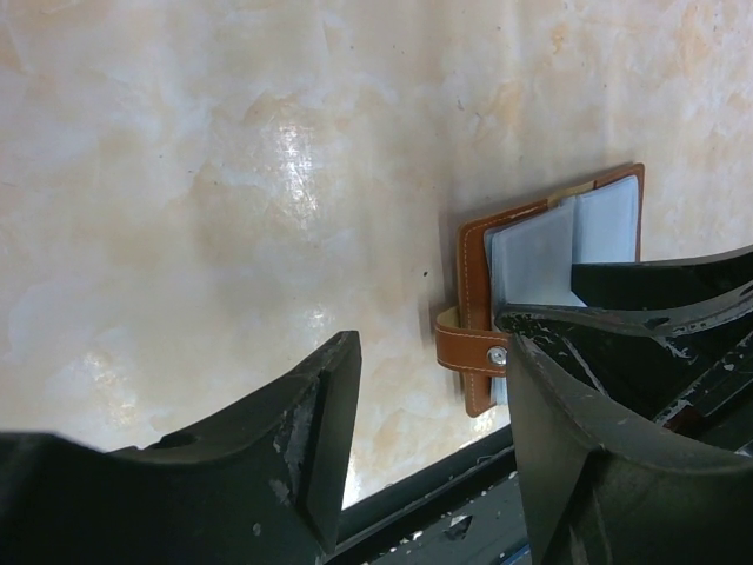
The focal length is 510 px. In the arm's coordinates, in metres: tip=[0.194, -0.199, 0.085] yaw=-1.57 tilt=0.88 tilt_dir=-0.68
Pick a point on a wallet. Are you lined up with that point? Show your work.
Wallet: at (519, 246)
Going straight down, the gripper lands at: (321, 298)
Gap right in the picture ≈ 0.093 m
Gap up in the picture ≈ 0.015 m
Picture right, in the arm's axes = (cos(yaw), sin(yaw)) = (cos(-1.57), sin(-1.57)) = (0.001, -1.000)
Picture up, in the arm's axes = (-sin(yaw), cos(yaw)) = (1.000, 0.001)
Move = gap right * picture right + gap up * picture up = 0.093 * (0.001, -1.000) + 0.015 * (1.000, 0.001) = (0.015, -0.093) m
Target = tip + move = (0.194, -0.199) + (0.015, -0.093) = (0.209, -0.292) m
Distance to move = sqrt(0.015^2 + (-0.093)^2) = 0.094 m
Lined up (within 0.02 m)? 0.094 >= 0.02, so no
